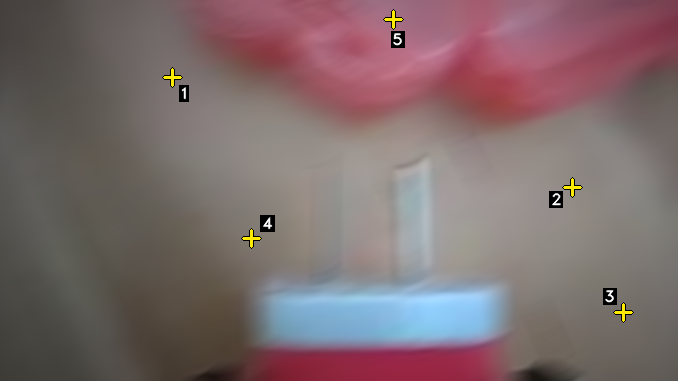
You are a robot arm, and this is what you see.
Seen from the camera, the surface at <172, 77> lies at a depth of 0.12 m.
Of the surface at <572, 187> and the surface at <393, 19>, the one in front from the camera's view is the surface at <393, 19>.
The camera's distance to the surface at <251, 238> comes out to 0.12 m.
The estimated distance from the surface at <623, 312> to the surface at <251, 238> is 0.07 m.
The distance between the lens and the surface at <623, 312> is 0.13 m.
